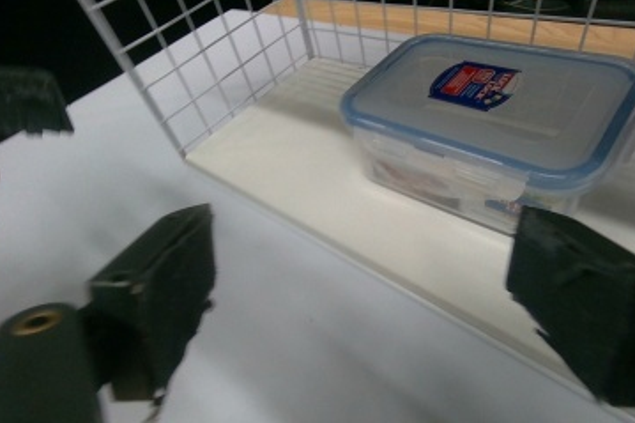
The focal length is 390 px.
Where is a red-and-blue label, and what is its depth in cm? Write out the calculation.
Location: (471, 85)
Opposite edges: (441, 75), (511, 92)
Span in pixels = sqrt((511 - 441)^2 + (92 - 75)^2) = 72 px
Physical span: about 3.6 cm
Depth = focal length * physical span / span in pixels = 390 * 3.6 / 72 = 19.5 cm
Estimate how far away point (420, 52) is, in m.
0.219
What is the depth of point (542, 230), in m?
0.079
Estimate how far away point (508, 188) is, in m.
0.154
